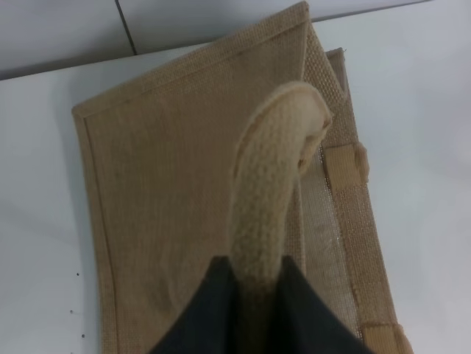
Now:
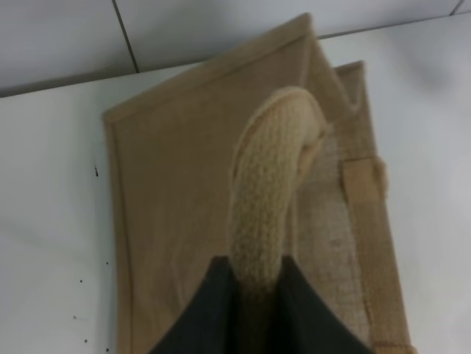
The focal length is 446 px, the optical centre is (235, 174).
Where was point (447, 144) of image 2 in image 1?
[459, 132]
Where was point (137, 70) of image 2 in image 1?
[135, 52]
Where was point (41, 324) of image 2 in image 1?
[37, 317]
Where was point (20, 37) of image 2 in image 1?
[12, 19]
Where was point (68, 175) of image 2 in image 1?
[63, 164]
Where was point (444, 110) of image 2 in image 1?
[456, 97]
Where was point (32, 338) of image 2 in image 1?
[28, 331]
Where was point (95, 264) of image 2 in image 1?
[91, 255]
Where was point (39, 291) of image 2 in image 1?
[34, 283]
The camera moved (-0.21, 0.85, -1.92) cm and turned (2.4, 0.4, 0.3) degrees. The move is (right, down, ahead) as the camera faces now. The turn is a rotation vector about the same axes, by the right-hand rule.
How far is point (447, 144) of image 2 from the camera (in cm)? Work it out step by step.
Match in image 1: (459, 132)
Lens distortion: small
Without the rotation = (459, 132) rotated by (-2.4, -0.4, -0.3) degrees = (454, 150)
Shift in x = 454 − 447 = 7 px, too small to triangulate
Depth by eye ≈ 51.9 cm
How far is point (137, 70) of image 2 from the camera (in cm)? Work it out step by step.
Match in image 1: (135, 52)
Lens distortion: small
Without the rotation = (135, 52) rotated by (-2.4, -0.4, -0.3) degrees = (132, 72)
Shift in x = 132 − 137 = -5 px, too small to triangulate
Depth by eye ≈ 58.1 cm
